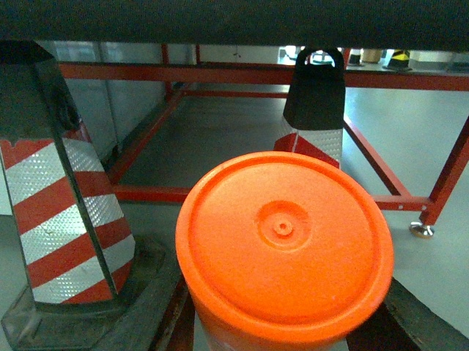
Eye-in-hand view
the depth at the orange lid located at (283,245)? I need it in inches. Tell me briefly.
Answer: The camera sees the orange lid located at (283,245) at a depth of 2.6 in.
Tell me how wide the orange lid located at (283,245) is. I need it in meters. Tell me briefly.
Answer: Measured across, the orange lid located at (283,245) comes to 0.048 m.
